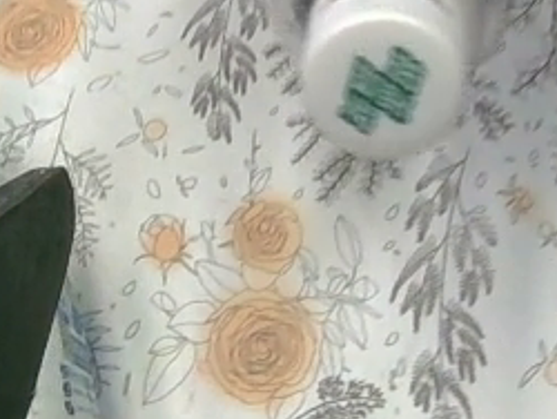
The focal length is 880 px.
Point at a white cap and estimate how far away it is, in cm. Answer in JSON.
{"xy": [386, 56], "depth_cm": 14.9}
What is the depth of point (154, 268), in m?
0.325
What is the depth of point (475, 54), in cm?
18.7
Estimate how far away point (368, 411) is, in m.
0.298
